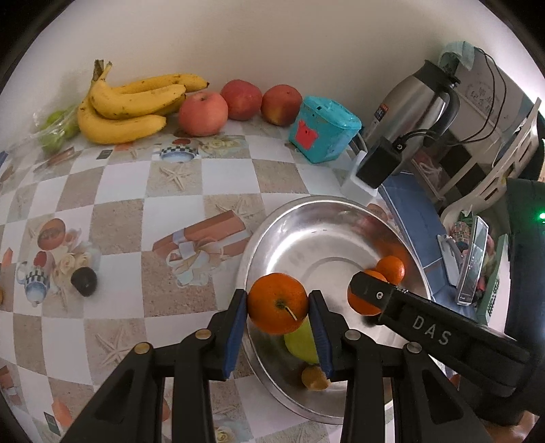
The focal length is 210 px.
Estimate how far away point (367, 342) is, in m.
0.070
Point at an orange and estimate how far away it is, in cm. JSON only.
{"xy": [277, 299], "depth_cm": 10.9}
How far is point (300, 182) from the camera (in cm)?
27.4
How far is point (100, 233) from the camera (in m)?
0.158
